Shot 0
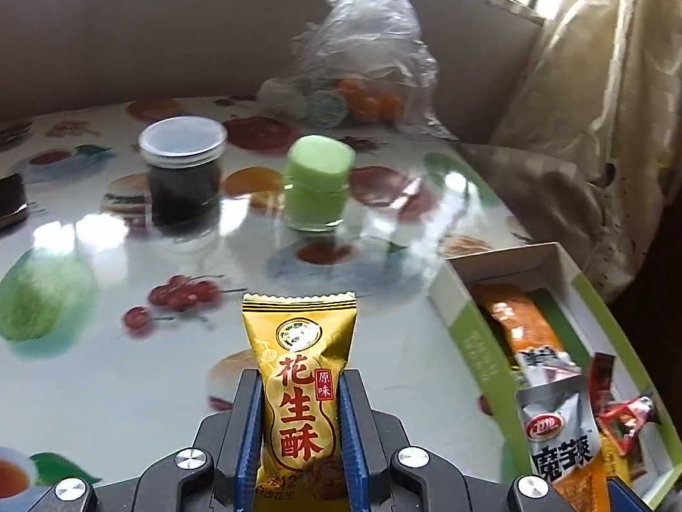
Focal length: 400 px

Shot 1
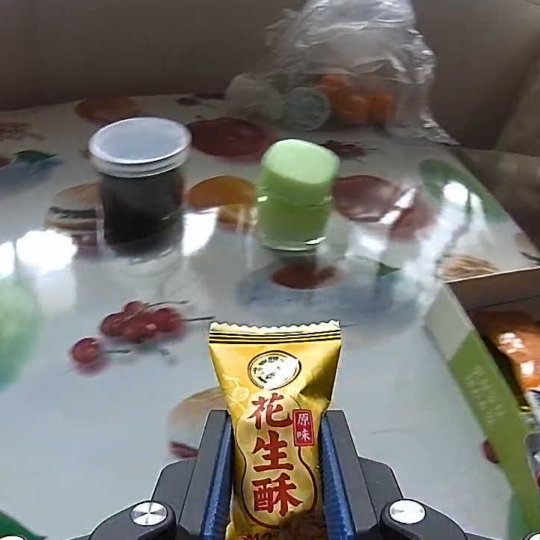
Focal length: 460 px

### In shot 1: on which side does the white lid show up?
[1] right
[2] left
2

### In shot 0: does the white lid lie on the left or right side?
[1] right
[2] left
2

